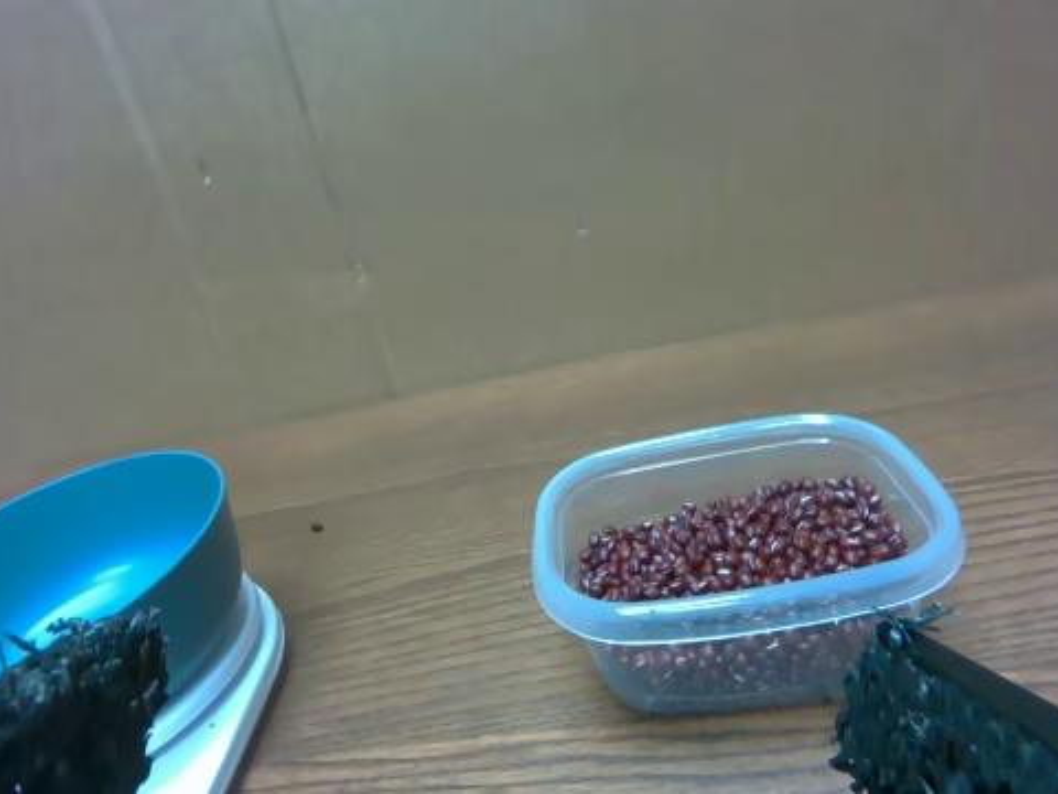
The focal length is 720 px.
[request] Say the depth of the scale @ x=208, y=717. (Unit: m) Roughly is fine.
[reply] Approximately 0.31 m
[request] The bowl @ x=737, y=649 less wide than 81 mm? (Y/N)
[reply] N
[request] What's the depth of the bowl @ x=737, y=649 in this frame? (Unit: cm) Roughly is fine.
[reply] Approximately 25 cm
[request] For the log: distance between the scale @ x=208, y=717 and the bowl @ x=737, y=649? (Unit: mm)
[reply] Approximately 229 mm
